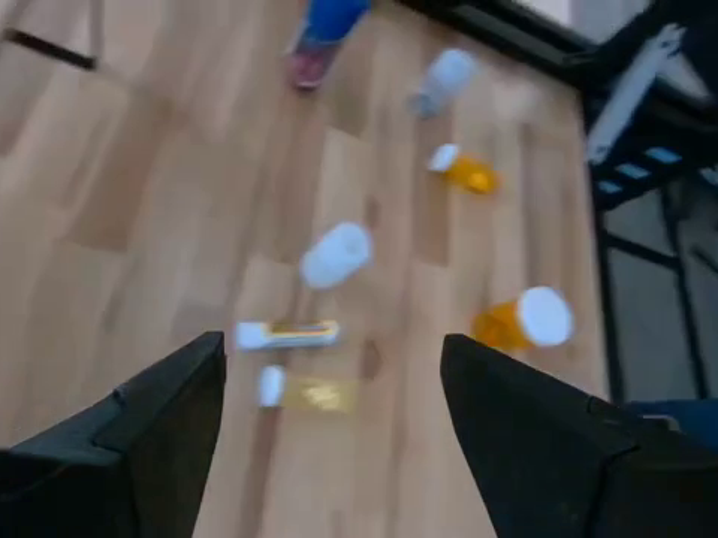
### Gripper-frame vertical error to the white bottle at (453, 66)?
I'd say 8.3 cm up.

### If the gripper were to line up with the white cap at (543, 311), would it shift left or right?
Hmm, right.

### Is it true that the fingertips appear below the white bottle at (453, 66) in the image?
Yes.

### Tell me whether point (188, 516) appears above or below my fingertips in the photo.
In the photo, point (188, 516) is below the fingertips.

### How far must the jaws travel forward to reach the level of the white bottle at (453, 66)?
38.1 cm along the approach axis.

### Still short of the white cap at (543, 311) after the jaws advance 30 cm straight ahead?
No

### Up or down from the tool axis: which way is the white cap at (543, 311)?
The gripper should go down.

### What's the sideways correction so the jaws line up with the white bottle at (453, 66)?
Roughly 12.9 cm right.

